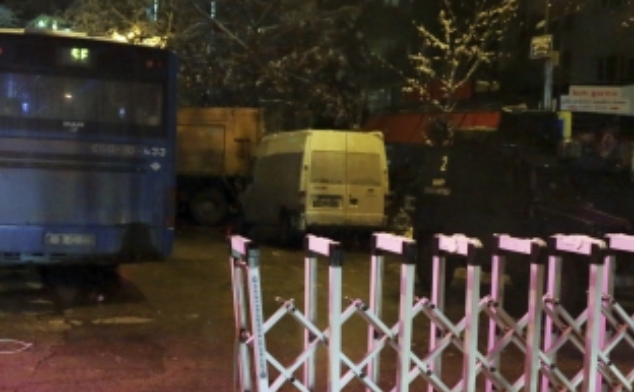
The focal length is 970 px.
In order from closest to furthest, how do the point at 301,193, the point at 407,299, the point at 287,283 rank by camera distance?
the point at 407,299, the point at 287,283, the point at 301,193

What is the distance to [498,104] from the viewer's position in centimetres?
2947

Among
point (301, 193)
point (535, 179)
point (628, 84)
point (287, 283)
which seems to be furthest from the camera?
point (628, 84)

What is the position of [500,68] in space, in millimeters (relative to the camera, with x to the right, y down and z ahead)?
(6721, -4682, 35746)

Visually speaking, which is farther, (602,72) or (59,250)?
(602,72)

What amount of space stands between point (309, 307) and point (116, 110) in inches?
295

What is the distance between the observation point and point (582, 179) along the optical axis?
12.5 meters

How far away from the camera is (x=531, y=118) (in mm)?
15267

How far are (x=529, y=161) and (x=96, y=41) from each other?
590 cm

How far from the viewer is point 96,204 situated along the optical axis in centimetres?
1278

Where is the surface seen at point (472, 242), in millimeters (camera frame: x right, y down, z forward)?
(949, 286, 5947)

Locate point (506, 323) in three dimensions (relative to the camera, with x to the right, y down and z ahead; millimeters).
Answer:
(1237, 835, 6339)

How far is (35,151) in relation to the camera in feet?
40.7

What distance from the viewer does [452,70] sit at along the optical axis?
30.1m

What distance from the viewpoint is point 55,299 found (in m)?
12.7

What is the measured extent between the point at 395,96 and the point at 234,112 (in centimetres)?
1500

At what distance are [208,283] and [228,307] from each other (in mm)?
2337

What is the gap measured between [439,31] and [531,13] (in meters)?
6.37

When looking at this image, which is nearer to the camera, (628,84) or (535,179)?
(535,179)

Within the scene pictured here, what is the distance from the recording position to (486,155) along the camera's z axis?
510 inches

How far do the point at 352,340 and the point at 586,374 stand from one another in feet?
13.7

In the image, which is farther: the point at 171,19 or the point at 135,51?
the point at 171,19

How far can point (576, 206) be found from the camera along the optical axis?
1193 centimetres
